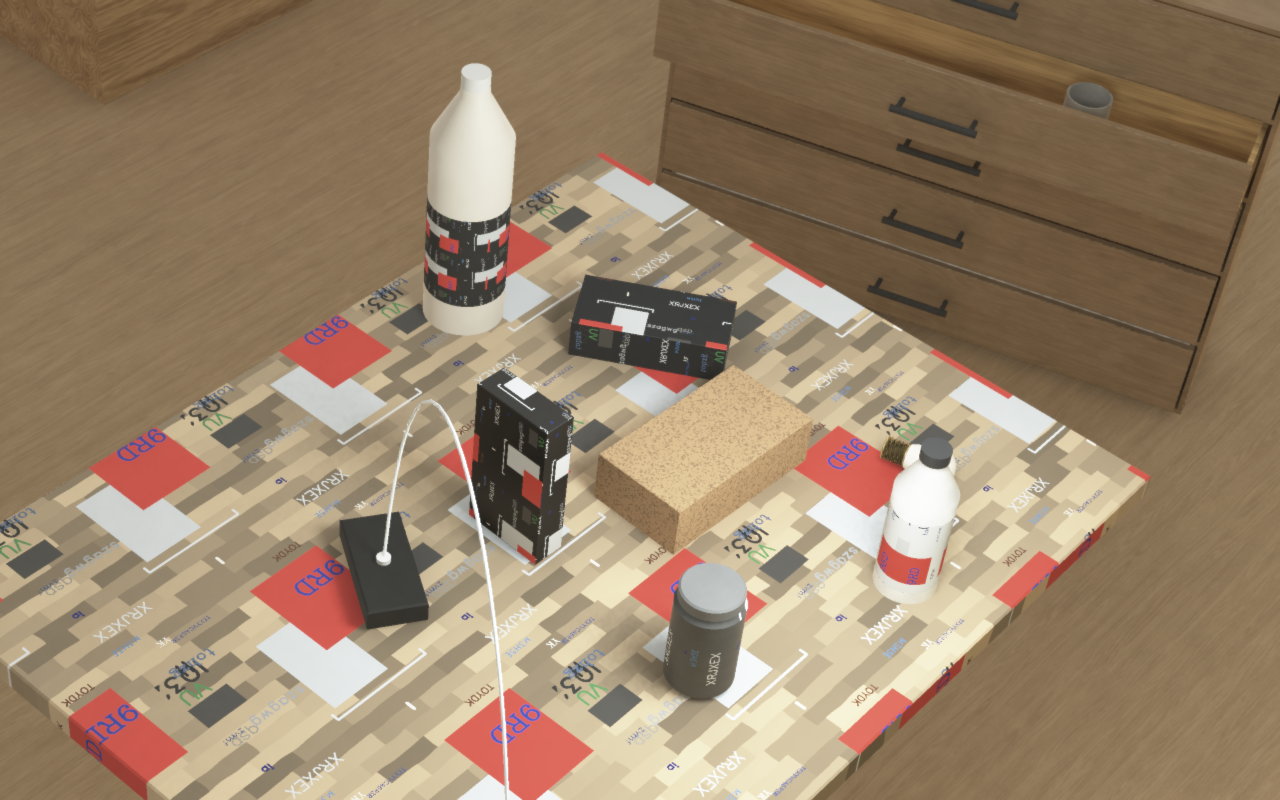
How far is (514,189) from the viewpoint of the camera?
3.88 metres

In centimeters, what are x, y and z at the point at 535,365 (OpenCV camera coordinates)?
(-11.1, -3.7, 249.8)

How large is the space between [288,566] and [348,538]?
0.06m

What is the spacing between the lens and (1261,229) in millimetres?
3995

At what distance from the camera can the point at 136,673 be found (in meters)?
2.13

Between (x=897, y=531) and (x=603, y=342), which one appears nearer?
(x=897, y=531)

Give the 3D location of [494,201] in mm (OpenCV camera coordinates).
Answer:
(-150, -204, 2412)

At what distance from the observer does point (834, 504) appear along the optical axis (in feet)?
7.82

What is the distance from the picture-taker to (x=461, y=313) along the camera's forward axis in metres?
2.50

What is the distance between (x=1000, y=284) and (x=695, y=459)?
4.555 feet

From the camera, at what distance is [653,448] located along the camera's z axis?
91.79 inches

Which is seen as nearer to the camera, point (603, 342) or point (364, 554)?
point (364, 554)

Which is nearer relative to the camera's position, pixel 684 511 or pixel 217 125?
pixel 684 511

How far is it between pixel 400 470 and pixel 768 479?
1.222 ft

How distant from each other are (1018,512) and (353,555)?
0.68 metres

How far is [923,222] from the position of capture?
3.58 metres

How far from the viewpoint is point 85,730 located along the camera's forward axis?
2083 mm

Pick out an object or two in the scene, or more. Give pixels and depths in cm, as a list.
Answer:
- box [702,458]: 232.7 cm
- bottle [468,209]: 240.8 cm
